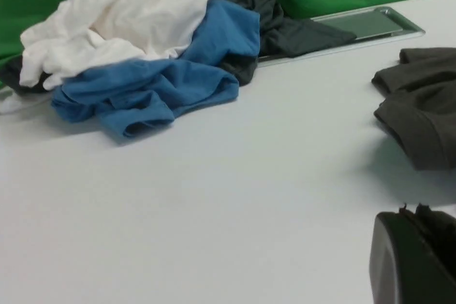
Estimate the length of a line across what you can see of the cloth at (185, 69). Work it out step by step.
Actual size ≈ 20.9 cm
Endpoints: (99, 117), (259, 29)
Size in the image = sqrt((259 - 99)^2 + (117 - 29)^2) = 183 px
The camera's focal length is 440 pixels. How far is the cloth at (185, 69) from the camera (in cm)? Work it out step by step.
Distance = focal length * actual size / size in the image = 440 * 20.9 / 183 = 50.3 cm
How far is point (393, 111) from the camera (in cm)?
33.5
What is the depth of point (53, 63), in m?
0.45
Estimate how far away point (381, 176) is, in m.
0.35
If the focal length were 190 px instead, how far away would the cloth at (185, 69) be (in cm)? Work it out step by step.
Distance = focal length * actual size / size in the image = 190 * 20.9 / 183 = 21.7 cm
